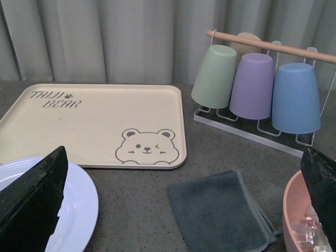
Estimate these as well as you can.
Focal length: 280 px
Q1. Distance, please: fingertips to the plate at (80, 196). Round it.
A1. 36 cm

